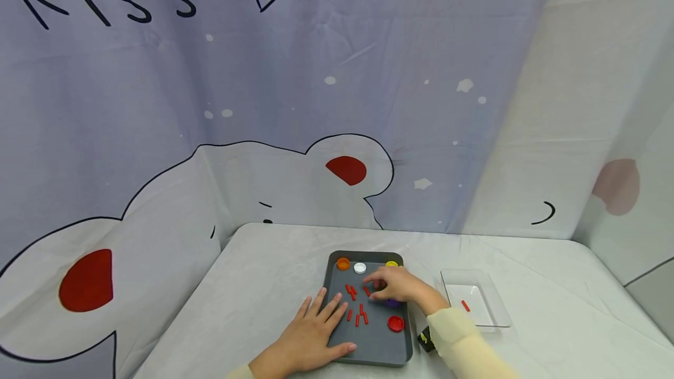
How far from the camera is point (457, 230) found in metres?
0.763

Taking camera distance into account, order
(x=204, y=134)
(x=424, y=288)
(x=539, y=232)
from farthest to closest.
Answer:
(x=539, y=232) > (x=204, y=134) > (x=424, y=288)

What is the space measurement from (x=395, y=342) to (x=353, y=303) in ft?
0.397

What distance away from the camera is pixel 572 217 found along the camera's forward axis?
691 millimetres

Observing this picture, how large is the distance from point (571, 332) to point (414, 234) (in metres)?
0.395

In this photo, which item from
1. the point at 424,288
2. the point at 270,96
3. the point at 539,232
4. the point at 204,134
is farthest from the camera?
the point at 539,232

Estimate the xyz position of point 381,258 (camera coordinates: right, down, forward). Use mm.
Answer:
(105, 195, 672)

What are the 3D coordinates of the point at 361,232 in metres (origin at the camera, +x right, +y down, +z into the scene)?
(0.065, 0.144, 0.810)

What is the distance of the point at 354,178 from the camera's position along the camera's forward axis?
0.692 m

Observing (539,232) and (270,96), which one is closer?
(270,96)

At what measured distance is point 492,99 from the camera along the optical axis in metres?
0.530

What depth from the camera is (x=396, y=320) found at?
0.536 meters

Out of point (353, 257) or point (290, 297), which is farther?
point (353, 257)

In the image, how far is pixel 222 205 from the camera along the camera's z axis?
0.757m

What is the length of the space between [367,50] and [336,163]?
0.938 feet

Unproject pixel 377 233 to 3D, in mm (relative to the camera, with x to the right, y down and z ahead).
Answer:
(115, 147, 802)

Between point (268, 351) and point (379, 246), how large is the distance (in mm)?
399

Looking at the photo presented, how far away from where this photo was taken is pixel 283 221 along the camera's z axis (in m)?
0.844

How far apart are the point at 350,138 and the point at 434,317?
43.9 centimetres

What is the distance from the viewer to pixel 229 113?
0.610m

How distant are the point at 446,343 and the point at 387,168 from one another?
0.404 metres

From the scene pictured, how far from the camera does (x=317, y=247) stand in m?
0.741

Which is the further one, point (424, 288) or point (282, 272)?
point (282, 272)
